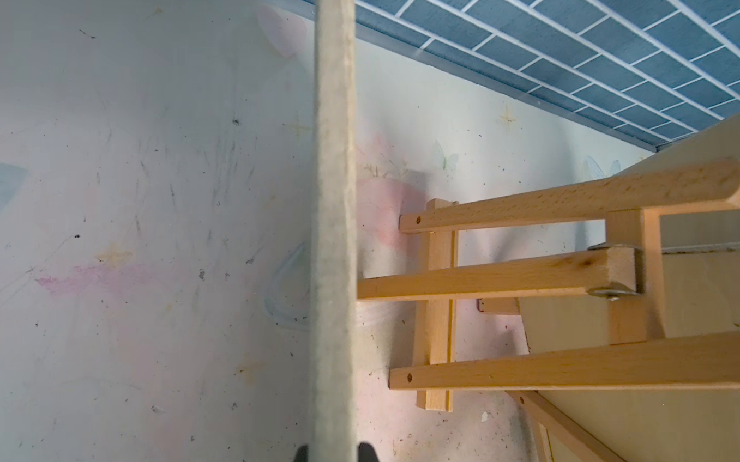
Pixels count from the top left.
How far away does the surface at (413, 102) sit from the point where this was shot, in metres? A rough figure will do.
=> roughly 0.45 metres
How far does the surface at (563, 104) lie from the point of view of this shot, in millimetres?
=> roughly 660 millimetres
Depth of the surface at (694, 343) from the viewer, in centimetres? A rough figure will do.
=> roughly 16 centimetres
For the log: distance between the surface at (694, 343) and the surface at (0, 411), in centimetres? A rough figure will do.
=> roughly 38 centimetres
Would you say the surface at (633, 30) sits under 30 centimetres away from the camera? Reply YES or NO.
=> NO
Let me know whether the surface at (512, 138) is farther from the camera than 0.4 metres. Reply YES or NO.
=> YES
